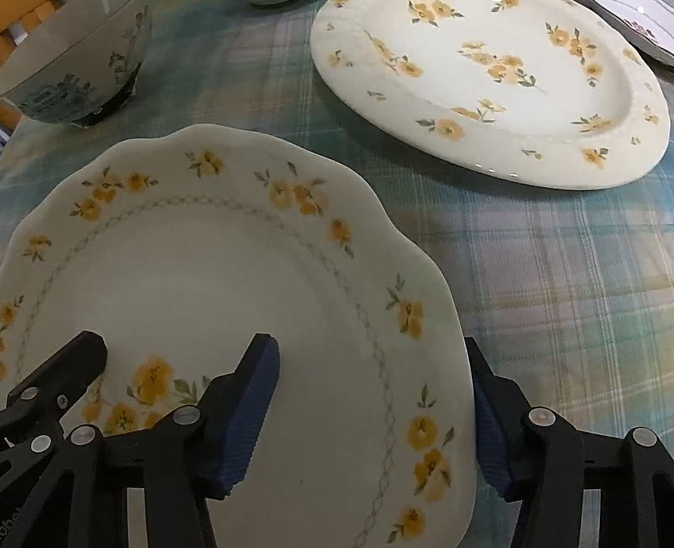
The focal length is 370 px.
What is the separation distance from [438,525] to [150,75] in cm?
28.6

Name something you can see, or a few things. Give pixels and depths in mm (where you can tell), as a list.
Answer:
- small pink-patterned plate (646, 14)
- large oval flowered plate (492, 73): 171 mm

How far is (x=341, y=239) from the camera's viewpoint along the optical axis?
11.9 centimetres

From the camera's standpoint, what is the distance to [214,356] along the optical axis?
0.419ft

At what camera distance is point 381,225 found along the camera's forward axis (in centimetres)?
11.0

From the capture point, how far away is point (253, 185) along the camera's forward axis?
13.1 cm

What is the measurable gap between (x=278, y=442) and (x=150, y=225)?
0.100 meters

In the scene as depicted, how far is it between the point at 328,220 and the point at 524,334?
3.34 inches

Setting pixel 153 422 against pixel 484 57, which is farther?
pixel 484 57

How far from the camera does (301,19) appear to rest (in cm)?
21.2

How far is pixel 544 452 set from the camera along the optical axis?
6.2cm

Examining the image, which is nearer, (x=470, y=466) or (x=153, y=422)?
(x=470, y=466)

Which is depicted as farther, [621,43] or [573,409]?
[621,43]

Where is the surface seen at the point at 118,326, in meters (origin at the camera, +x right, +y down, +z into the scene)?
(-0.092, 0.023, 0.135)

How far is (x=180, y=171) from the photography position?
137 mm

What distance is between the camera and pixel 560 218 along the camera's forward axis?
142 mm

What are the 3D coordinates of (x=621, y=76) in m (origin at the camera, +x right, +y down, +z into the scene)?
(0.160, -0.110, 0.139)

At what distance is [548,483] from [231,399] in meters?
0.074
